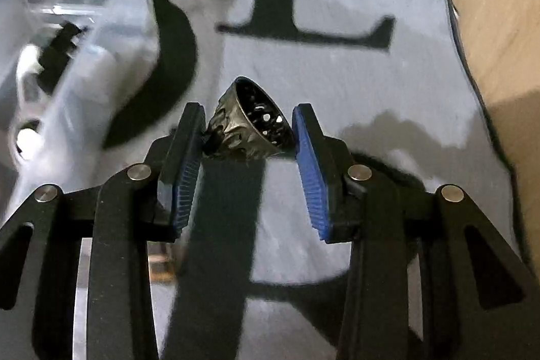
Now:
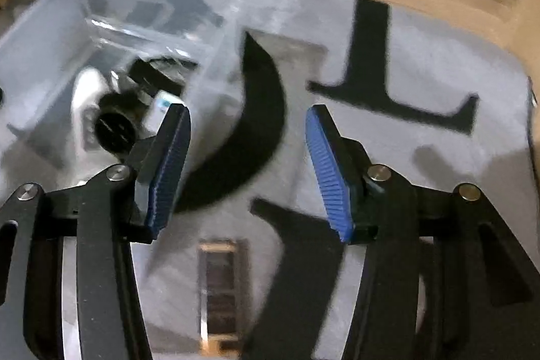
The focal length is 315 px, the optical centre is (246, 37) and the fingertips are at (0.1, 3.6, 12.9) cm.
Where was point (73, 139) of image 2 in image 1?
[19, 103]
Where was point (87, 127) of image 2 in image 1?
[27, 89]
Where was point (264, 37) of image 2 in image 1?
out of view
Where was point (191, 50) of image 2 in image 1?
[115, 16]
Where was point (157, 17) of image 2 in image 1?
out of view
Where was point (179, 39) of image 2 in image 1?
[104, 11]
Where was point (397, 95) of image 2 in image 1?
[305, 25]
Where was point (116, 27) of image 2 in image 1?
[51, 10]
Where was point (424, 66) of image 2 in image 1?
out of view
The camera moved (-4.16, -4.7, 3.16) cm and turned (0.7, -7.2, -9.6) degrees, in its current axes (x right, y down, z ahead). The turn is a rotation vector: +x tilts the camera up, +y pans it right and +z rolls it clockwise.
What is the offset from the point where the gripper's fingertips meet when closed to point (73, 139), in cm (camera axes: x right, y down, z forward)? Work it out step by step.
In image 1: (19, 103)
Lens distortion: too large to triangulate
Estimated depth ≈ 20.9 cm
Right of the camera ≈ -13.4 cm
Down from the camera ≈ 7.9 cm
From the fingertips = (right, down, depth) - fingertips = (-13.4, 7.9, 20.9) - (0.1, 3.6, 12.9) = (-13.5, 4.3, 8.0) cm
If I closed now, would that point be between the fingertips? no
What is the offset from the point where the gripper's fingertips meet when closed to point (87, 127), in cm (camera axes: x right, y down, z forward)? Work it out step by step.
In image 1: (27, 89)
Lens distortion: too large to triangulate
Estimated depth ≈ 19.5 cm
Right of the camera ≈ -11.2 cm
Down from the camera ≈ 6.4 cm
From the fingertips = (right, down, depth) - fingertips = (-11.2, 6.4, 19.5) - (0.1, 3.6, 12.9) = (-11.3, 2.8, 6.6) cm
If I closed now, would that point be between the fingertips? no
